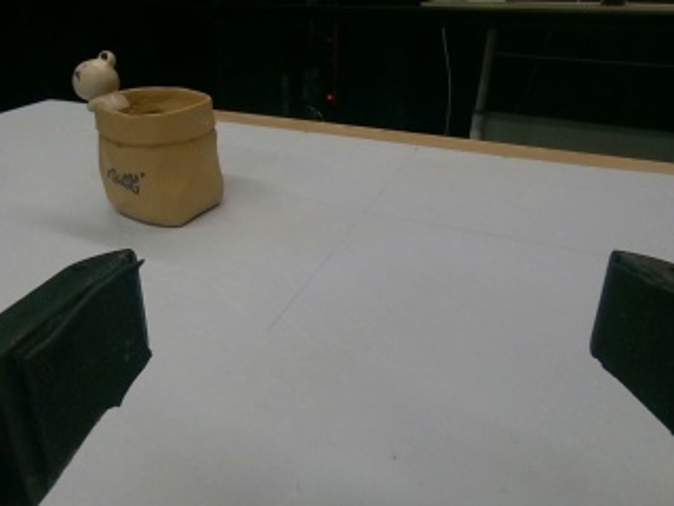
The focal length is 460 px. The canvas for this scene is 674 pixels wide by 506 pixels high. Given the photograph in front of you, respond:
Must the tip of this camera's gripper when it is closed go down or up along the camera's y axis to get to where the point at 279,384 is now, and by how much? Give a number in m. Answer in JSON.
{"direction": "down", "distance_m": 0.050}

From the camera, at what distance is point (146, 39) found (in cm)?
138.9

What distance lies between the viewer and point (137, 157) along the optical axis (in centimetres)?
28.5

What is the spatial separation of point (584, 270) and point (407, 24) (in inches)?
37.84

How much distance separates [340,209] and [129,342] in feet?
0.864

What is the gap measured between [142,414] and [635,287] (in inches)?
6.87

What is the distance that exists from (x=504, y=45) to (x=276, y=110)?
822mm

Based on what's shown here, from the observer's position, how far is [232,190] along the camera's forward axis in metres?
0.363

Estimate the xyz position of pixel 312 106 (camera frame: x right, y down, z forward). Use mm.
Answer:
(-107, -646, 2020)

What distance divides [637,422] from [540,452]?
45mm

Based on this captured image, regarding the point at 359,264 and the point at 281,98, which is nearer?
the point at 359,264

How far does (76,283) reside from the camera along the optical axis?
0.229 ft

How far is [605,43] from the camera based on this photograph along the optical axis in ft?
4.861

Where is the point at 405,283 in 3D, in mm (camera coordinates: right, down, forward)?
(38, 17, 258)

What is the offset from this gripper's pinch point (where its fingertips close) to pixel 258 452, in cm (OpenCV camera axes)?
(-3.6, 6.7, 5.6)

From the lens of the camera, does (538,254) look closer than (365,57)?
Yes

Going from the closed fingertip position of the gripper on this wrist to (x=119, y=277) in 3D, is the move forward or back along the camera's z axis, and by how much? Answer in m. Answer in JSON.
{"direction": "back", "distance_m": 0.037}

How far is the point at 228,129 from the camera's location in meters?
0.497

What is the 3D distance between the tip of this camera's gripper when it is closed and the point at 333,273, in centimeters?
15.5

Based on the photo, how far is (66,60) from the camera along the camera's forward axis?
4.355 feet

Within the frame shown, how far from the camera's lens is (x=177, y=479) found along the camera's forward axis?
15.8 centimetres

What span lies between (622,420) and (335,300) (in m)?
0.136

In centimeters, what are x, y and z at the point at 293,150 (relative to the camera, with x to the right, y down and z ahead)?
(-4.2, -9.9, 44.2)

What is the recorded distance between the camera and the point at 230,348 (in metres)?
0.214

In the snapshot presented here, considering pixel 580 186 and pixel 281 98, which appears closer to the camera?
pixel 580 186

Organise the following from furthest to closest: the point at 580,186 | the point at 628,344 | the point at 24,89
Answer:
the point at 24,89, the point at 580,186, the point at 628,344

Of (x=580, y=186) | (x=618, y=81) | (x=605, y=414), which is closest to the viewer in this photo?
(x=605, y=414)
